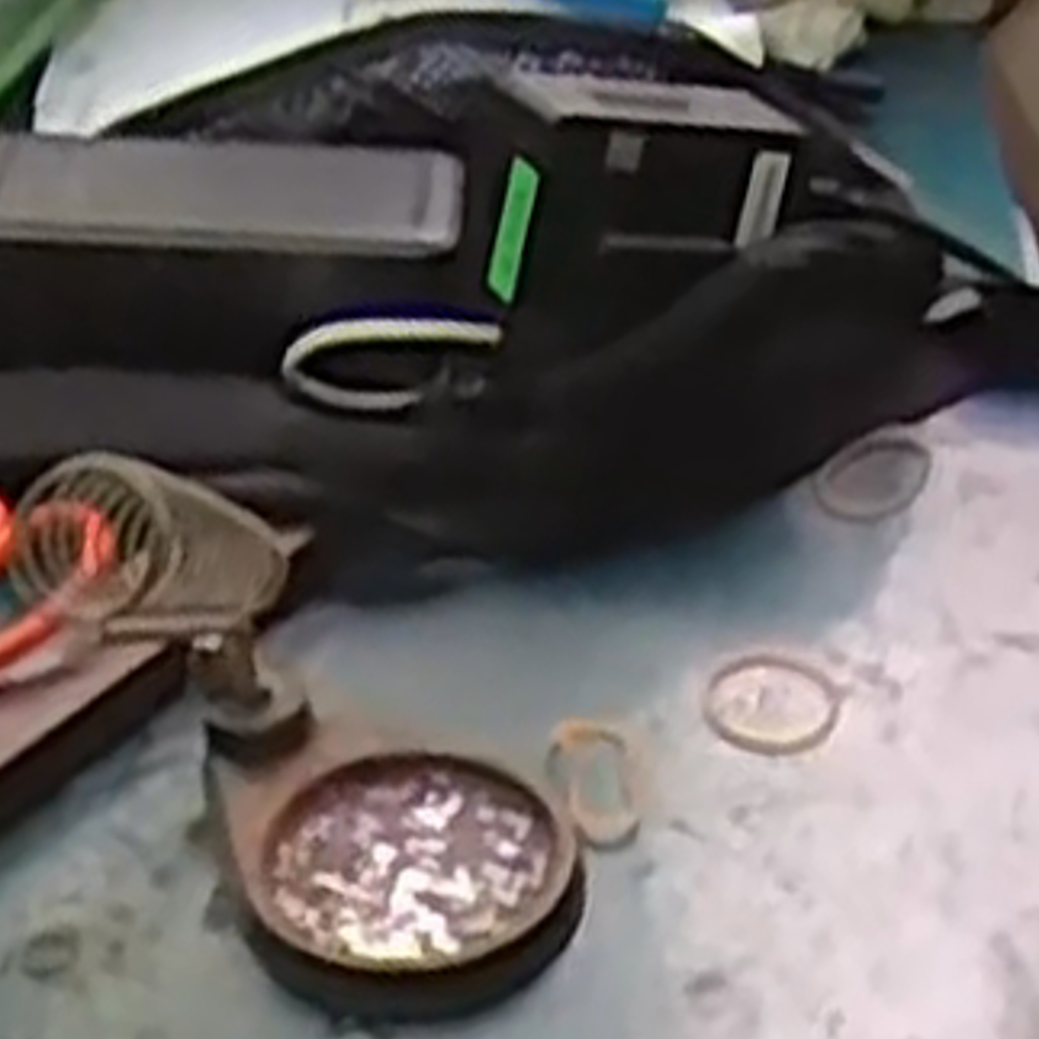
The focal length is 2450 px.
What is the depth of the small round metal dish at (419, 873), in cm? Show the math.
Opposite edges: (229, 873), (585, 873)
Actual span ~ 7.3 cm
Span in pixels = 585 - 229 = 356 px
Distance from the camera = focal length * actual span / span in pixels = 2450 * 7.3 / 356 = 50.2 cm
